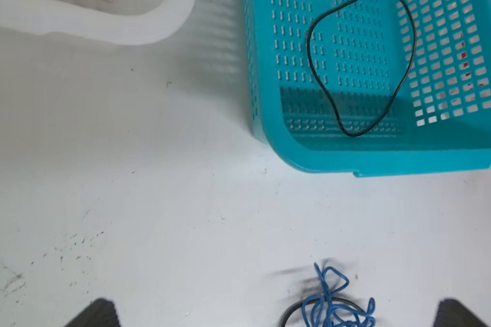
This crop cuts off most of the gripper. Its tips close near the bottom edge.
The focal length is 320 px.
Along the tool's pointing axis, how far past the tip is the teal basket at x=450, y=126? 240 millimetres
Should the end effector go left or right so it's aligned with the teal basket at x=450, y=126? right
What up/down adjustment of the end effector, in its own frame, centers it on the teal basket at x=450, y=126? down: 56 millimetres
